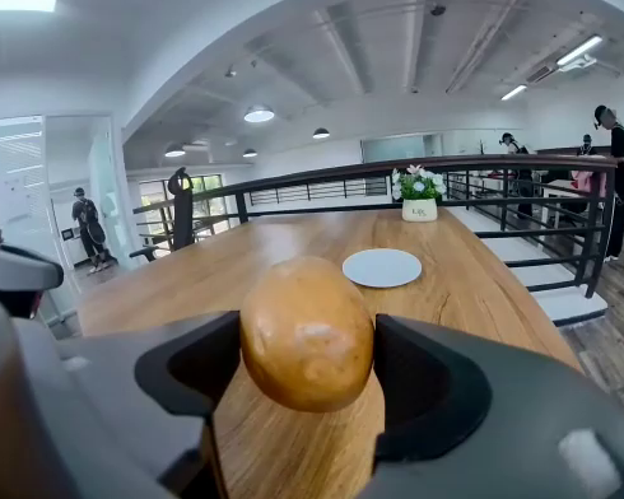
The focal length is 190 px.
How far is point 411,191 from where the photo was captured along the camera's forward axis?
0.572 meters

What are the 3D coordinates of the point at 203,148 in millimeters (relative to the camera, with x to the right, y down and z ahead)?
(-3128, -2813, 4530)

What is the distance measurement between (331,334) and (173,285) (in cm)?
47.5

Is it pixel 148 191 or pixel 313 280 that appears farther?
pixel 148 191

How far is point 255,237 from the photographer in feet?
2.334

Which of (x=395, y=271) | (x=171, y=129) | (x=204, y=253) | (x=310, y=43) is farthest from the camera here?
(x=171, y=129)

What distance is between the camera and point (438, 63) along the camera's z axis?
97.74 inches

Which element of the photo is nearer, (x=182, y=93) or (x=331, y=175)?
(x=331, y=175)

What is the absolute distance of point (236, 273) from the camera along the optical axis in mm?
447

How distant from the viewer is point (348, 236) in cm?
59.1

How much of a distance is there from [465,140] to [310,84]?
4.342m

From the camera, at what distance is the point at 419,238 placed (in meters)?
0.485

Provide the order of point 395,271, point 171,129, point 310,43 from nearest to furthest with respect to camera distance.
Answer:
point 395,271, point 310,43, point 171,129

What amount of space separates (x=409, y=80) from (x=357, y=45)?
180.4 centimetres

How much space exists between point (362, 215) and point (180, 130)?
6.136 metres

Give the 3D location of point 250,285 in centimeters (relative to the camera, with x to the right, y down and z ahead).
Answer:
(-12.5, 7.6, 38.4)

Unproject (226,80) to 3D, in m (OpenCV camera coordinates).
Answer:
(-1.823, -3.486, 2.885)

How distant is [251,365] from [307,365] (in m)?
0.027

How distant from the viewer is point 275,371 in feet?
0.243

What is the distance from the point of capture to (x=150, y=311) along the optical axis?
310 mm

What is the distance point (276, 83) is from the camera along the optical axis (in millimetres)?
3381

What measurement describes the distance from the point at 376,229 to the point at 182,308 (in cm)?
56.7

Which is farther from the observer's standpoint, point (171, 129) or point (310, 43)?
point (171, 129)
